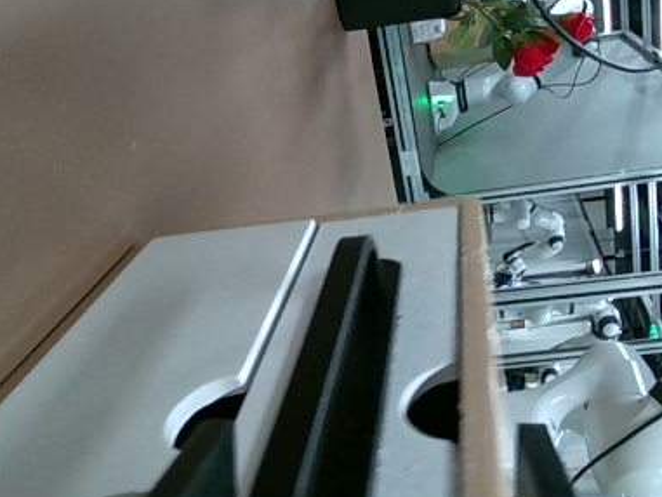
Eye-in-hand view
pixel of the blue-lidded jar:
not visible
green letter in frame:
no
